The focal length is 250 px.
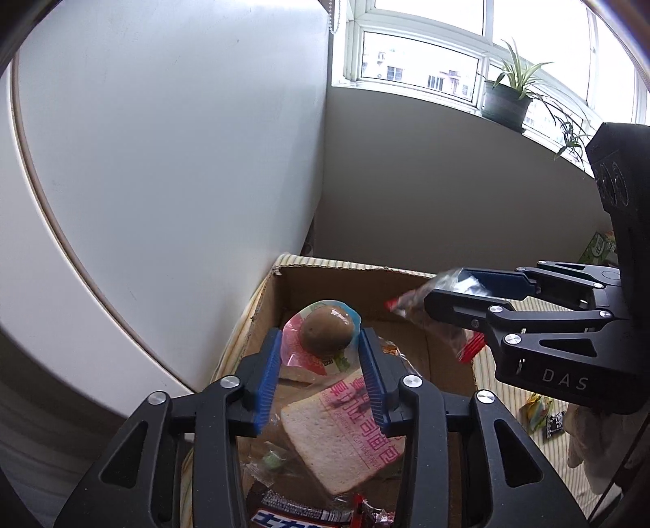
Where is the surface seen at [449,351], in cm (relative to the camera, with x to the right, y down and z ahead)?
(11.1, 7.0, 18.8)

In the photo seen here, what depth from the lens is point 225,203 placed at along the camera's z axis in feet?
0.606

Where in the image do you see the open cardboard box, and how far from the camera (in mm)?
[325,284], 233 mm

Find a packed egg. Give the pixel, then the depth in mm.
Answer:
[325, 333], 115 mm

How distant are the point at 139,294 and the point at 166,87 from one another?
0.109m

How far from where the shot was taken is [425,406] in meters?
0.061

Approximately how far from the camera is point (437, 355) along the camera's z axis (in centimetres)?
20.6

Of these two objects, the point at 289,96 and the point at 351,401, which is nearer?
the point at 351,401

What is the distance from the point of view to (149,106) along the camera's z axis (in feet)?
0.261

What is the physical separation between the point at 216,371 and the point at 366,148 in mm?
596

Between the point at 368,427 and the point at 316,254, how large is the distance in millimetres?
737

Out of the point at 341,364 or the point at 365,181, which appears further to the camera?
the point at 365,181

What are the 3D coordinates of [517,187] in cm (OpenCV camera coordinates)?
(58.1, -24.3, 53.7)

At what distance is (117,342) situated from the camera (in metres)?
0.081

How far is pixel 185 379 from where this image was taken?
147mm

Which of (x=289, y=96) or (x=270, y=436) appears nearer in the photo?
(x=270, y=436)

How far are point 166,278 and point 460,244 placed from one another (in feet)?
2.647

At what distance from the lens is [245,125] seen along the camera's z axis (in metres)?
0.185

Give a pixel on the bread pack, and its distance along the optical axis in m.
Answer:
(345, 439), 0.141 m

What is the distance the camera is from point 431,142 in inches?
20.88
